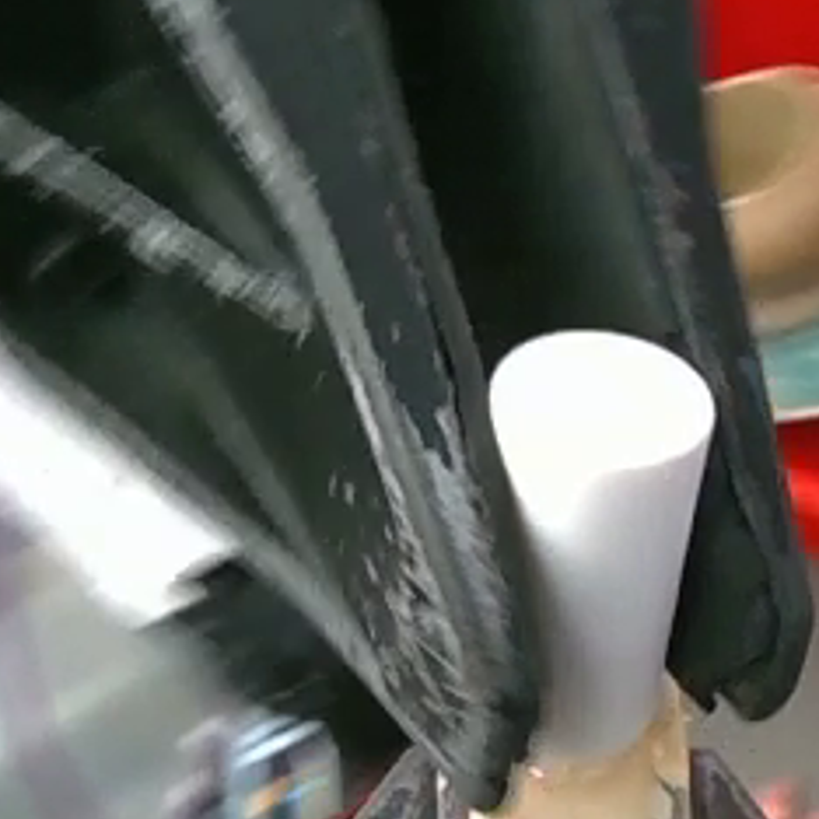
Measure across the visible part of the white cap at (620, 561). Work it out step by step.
True size ≈ 3.1 cm
Edges: (592, 332), (640, 724)
Apparent size = √((640 − 592)² + (724 − 332)²) = 395 px
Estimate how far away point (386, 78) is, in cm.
9.4
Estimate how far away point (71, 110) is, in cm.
12.3
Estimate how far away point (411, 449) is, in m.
0.09
